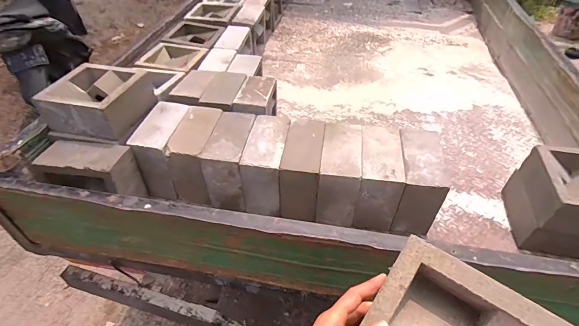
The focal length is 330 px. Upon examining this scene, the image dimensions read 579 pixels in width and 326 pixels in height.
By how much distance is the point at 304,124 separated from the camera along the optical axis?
35.78 inches

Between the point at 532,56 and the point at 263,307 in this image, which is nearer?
the point at 532,56

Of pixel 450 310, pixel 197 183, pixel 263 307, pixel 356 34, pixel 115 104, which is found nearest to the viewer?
pixel 450 310

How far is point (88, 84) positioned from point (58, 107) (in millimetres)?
145

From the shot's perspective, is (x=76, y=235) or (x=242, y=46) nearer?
(x=76, y=235)

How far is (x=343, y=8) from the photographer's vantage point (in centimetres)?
203.2

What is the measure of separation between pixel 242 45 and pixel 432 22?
1.20 m

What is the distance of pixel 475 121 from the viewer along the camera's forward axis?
4.121 ft

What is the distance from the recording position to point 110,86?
34.98 inches

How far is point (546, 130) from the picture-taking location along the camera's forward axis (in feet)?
3.81

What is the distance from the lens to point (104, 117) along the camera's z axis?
788 millimetres

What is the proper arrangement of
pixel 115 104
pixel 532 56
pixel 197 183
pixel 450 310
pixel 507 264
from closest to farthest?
pixel 450 310, pixel 507 264, pixel 115 104, pixel 197 183, pixel 532 56

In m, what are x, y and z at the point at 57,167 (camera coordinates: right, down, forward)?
(-0.546, 0.010, 0.787)

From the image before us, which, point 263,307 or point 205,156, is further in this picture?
point 263,307

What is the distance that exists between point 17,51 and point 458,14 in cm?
248.4

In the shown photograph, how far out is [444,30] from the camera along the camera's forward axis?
72.10 inches

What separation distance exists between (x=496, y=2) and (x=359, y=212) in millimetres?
1485

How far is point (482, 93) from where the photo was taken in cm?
138.1

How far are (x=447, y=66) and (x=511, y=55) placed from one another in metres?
0.26

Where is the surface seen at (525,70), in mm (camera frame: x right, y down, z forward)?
(939, -367, 1333)

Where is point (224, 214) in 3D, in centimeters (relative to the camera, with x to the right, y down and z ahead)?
(-13.0, 10.3, 66.8)

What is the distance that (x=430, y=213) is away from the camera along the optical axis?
0.84 m

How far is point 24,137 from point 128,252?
1.259 feet
